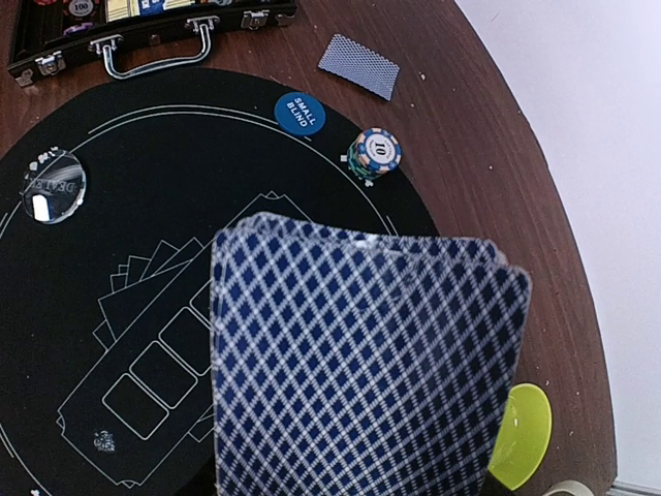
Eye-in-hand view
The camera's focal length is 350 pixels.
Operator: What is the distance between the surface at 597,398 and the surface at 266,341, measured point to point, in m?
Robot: Roughly 0.583 meters.
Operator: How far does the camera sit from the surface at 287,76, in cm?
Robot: 31.9 centimeters or so.
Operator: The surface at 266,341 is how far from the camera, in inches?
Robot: Roughly 2.3 inches.
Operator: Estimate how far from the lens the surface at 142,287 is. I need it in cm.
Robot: It's about 23.6 centimeters away.
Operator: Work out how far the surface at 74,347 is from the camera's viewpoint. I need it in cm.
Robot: It's 20.7 centimeters away.
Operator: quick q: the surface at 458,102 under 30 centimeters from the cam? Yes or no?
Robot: no
